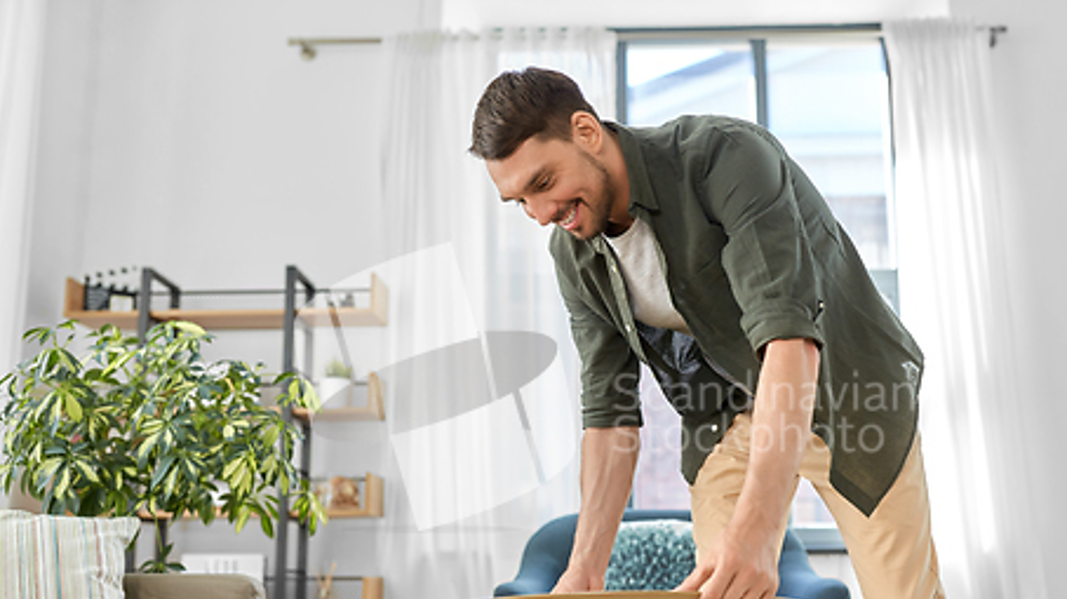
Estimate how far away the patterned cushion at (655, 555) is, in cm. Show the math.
Opposite edges: (610, 555), (695, 555)
True size ≈ 23.5 cm
Size in the image = 695 - 610 = 85 px
Focal length ≈ 950 px
Distance = focal length · true size / size in the image = 950 · 23.5 / 85 = 262.6 cm
